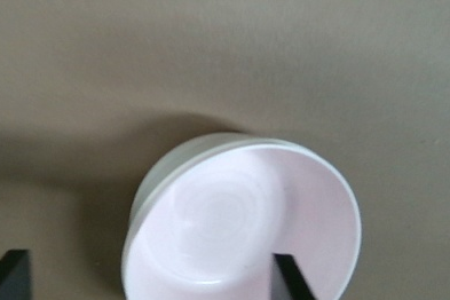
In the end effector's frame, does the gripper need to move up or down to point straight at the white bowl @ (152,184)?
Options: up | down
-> up
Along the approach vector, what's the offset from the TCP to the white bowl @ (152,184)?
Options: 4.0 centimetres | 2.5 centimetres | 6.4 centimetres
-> 4.0 centimetres
